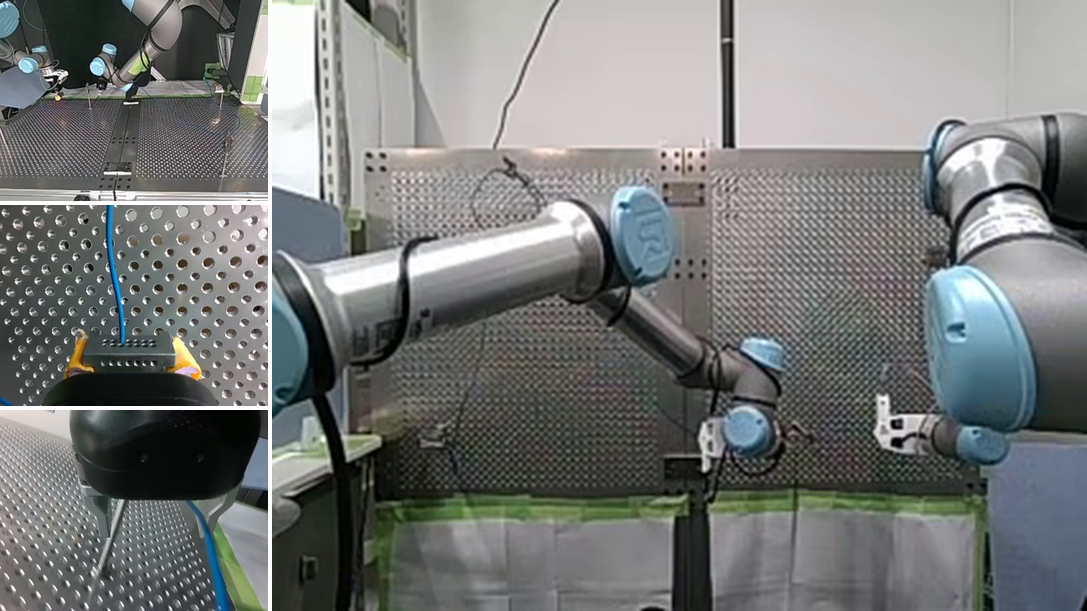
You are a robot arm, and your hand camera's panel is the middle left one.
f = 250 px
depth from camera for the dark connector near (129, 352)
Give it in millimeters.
111 mm.
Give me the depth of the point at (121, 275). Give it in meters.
0.218 m.
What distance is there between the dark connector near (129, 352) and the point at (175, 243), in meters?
0.123 m.
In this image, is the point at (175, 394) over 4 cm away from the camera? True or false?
True.
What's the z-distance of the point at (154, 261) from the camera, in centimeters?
21.1 cm.
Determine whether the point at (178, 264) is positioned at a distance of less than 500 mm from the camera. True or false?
True.
